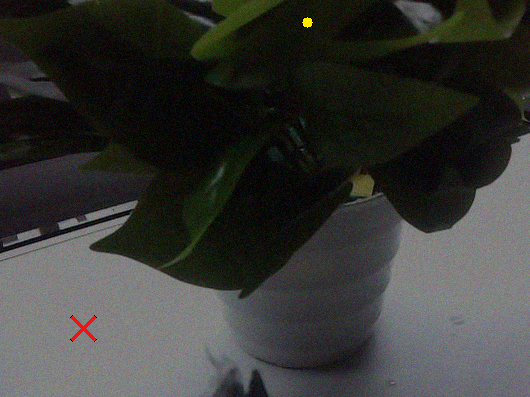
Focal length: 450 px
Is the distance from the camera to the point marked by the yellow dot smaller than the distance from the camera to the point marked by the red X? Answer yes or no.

Yes

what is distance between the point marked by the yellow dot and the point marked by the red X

0.324 m

